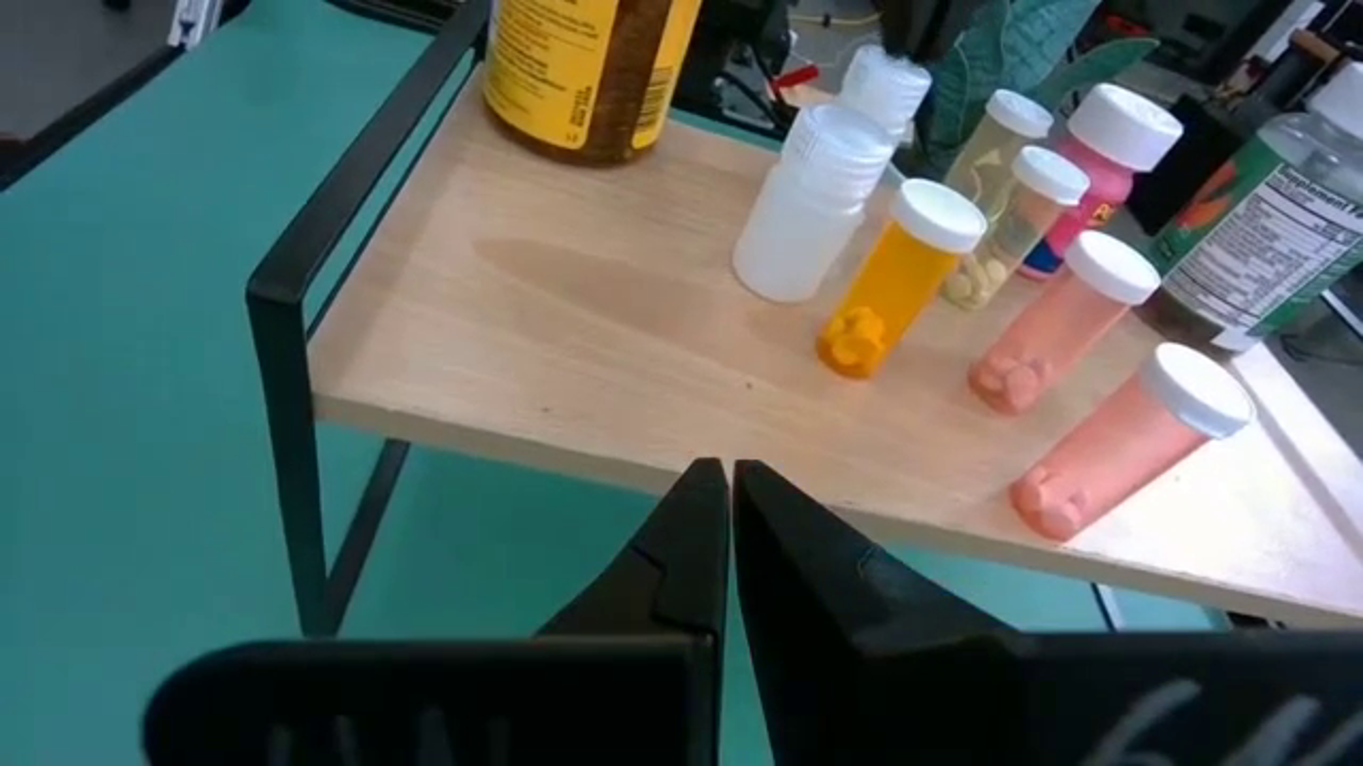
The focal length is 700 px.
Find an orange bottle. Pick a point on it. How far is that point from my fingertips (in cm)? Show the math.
Where the fingertips would meet: at (743, 498), depth ≈ 10.9 cm
Orange bottle: at (933, 230), depth ≈ 18.5 cm
Forward = object depth − fingertip depth = 18.5 − 10.9 = 7.6 cm
Right of the fingertips ≈ 5.8 cm
Down from the fingertips ≈ -5.8 cm
Straight-line distance = √(forward² + right² + down²) = √(7.6² + 5.8² + (-5.8)²) = 11.2 cm
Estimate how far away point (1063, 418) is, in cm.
24.5
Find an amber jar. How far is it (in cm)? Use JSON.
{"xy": [584, 60], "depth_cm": 22.7}
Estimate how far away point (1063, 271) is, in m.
0.211
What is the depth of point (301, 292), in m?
0.139
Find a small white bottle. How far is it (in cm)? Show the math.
Pixel: (806, 215)
Opposite edges: (765, 296), (858, 112)
Size in pixels = √((858 − 765)² + (296 − 112)²) = 206 px
Physical size ≈ 6.5 cm
Depth = focal length × physical size ÷ size in pixels = 700 × 6.5 ÷ 206 = 22.1 cm
